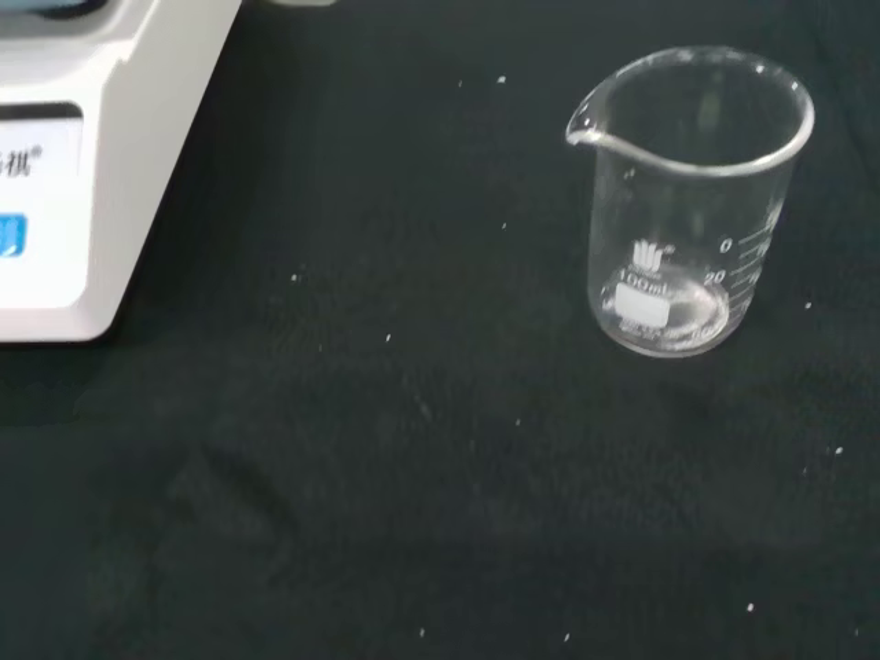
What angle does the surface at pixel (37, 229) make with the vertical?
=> 65 deg.
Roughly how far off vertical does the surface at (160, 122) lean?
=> 4 deg.
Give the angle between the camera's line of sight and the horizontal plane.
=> 52 deg.
